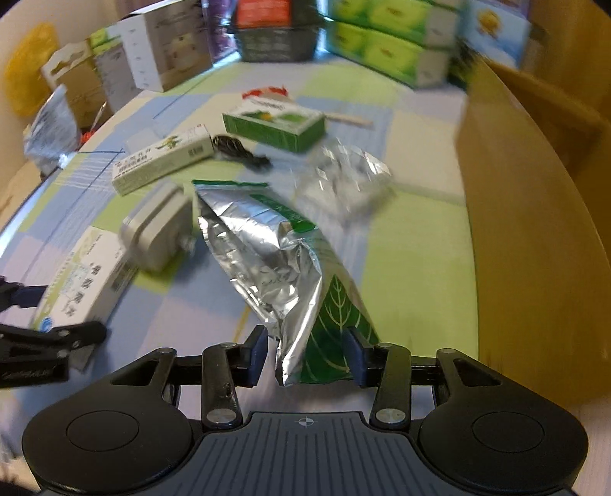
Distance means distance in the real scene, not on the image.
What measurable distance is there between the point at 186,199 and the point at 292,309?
0.437 feet

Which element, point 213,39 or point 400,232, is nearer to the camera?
point 400,232

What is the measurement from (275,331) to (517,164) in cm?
18.5

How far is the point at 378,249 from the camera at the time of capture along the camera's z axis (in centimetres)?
23.2

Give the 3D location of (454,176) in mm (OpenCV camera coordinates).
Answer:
(165, -81, 287)

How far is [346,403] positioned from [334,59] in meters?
0.606

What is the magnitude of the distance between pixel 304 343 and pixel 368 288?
105 millimetres

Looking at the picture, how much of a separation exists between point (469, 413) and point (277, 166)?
28.6cm

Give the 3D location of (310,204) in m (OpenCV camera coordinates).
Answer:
(0.005, -0.039, 0.263)

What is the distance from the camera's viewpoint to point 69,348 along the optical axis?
0.135 m

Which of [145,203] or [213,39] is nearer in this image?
[145,203]

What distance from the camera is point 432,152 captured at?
12.29 inches

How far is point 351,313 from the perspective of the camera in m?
0.131

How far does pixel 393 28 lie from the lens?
36.8cm

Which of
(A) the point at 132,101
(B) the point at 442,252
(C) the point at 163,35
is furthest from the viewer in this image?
(A) the point at 132,101

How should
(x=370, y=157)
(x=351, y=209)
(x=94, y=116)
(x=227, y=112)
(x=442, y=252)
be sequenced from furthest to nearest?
(x=94, y=116) → (x=227, y=112) → (x=370, y=157) → (x=351, y=209) → (x=442, y=252)

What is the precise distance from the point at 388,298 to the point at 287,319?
107 mm

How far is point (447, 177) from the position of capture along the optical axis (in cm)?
28.5

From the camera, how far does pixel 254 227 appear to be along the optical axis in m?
0.145

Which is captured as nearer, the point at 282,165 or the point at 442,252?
the point at 442,252

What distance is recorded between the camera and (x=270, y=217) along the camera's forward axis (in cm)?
14.7

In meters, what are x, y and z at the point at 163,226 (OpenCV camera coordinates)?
(-0.100, -0.016, 0.187)

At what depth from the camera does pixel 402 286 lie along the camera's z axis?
0.693 ft
